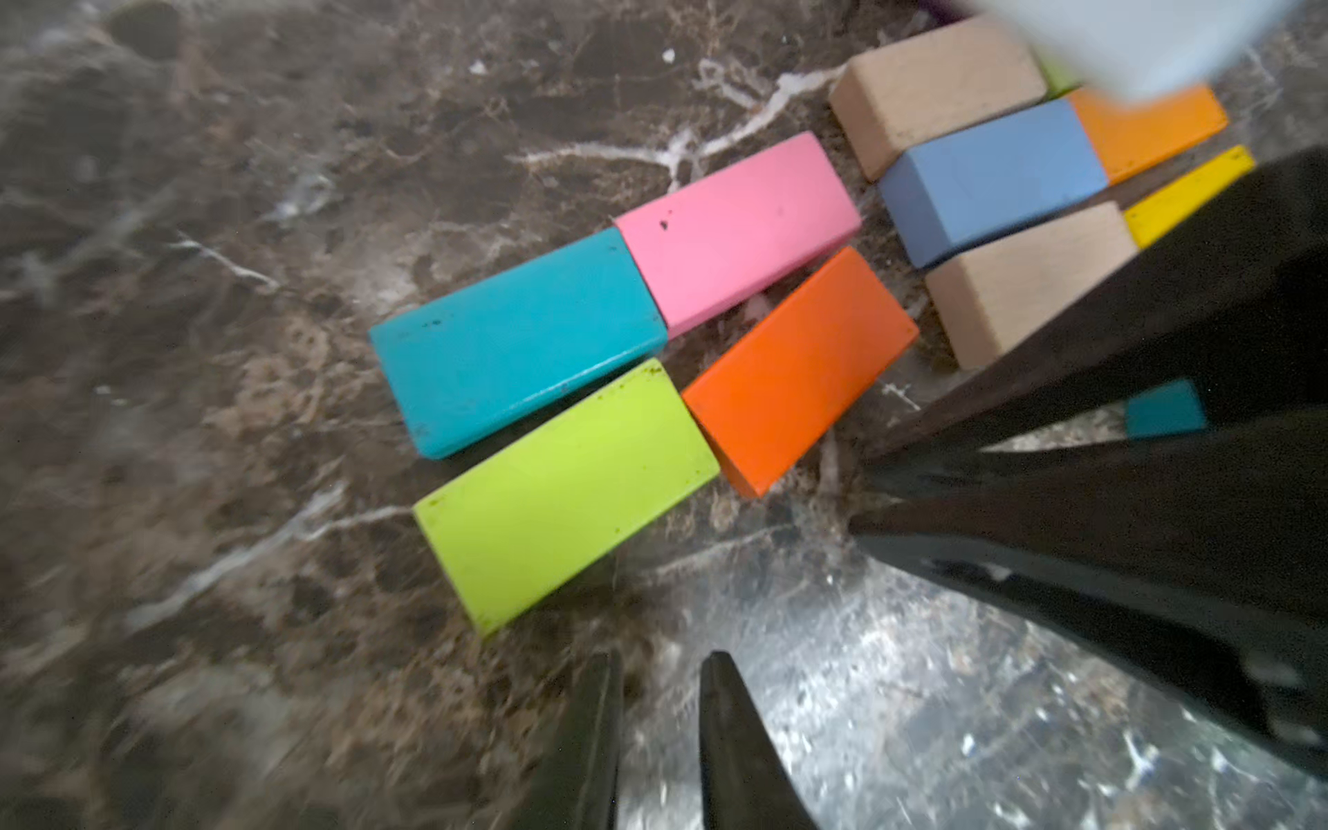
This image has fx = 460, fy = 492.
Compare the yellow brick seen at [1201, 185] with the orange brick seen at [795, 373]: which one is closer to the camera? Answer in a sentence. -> Between the yellow brick seen at [1201, 185] and the orange brick seen at [795, 373], the one closer to the camera is the orange brick.
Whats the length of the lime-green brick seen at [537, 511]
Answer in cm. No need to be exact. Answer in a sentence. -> The estimate for the length of the lime-green brick seen at [537, 511] is 6 cm.
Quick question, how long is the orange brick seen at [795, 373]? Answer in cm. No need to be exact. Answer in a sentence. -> A ruler laid along the orange brick seen at [795, 373] would read about 6 cm.
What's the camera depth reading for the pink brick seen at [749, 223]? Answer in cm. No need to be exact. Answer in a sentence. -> Relative to the camera, the pink brick seen at [749, 223] sits at a depth of 12 cm.
